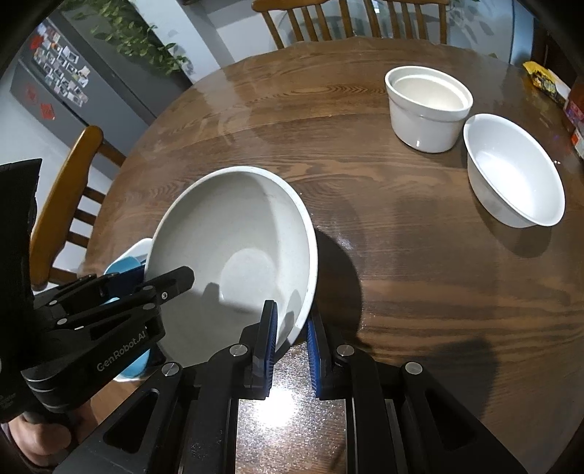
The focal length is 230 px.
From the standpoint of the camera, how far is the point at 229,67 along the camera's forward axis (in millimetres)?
403

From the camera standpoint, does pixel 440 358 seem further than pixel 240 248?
No

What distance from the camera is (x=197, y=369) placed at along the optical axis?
0.238 ft

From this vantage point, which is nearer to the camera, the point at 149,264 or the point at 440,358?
the point at 440,358

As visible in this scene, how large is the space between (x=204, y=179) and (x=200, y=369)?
5.11 inches

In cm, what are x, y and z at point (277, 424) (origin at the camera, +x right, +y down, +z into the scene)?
(-1.0, 13.2, 13.3)

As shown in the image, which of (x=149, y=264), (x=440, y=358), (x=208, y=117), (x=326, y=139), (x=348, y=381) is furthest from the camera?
(x=208, y=117)

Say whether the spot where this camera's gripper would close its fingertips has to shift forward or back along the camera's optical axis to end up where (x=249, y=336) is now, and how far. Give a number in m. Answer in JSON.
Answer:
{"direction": "back", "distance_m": 0.038}

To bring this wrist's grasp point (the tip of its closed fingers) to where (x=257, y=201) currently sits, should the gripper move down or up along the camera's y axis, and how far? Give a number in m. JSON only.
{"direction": "up", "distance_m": 0.070}

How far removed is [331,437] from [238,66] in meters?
0.639

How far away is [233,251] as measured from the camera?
18.2 centimetres

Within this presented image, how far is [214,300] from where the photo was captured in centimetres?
17.8

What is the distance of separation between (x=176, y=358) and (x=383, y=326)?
14.6 centimetres

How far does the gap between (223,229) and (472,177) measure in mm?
216

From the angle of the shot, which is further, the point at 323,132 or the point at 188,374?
the point at 323,132

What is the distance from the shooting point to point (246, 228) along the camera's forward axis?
0.172 meters

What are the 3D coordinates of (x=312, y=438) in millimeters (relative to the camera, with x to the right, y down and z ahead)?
(17, 139, 121)

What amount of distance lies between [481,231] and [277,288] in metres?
0.174

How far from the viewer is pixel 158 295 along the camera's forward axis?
128 millimetres

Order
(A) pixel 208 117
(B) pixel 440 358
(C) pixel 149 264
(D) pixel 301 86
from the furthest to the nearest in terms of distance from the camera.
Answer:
(A) pixel 208 117 → (D) pixel 301 86 → (C) pixel 149 264 → (B) pixel 440 358

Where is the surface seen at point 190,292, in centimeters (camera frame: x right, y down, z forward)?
(-8.2, 3.6, 17.2)

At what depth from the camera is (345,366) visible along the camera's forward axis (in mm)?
73

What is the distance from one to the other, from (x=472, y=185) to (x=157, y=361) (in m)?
0.317

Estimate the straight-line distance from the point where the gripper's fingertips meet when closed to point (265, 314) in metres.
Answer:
0.029

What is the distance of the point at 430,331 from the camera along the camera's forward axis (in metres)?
0.127

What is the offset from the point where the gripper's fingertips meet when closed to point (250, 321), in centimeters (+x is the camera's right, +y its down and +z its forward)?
(-3.1, 1.8, 3.6)

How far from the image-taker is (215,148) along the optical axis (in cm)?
26.6
